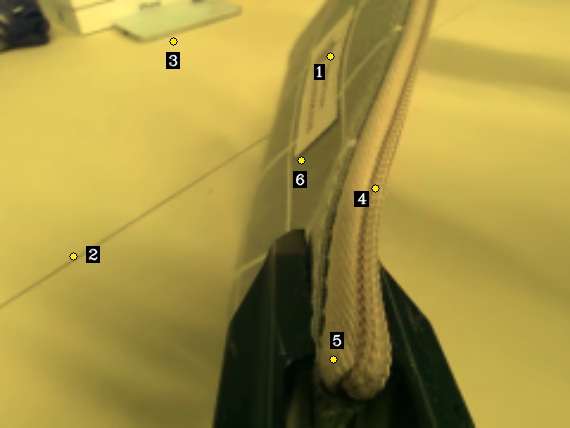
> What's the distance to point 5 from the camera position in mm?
57 millimetres
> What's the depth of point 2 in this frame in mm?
194 millimetres
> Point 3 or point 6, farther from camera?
point 3
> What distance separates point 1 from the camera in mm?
139 millimetres
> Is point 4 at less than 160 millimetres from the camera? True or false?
true
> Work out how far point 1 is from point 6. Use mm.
43 millimetres
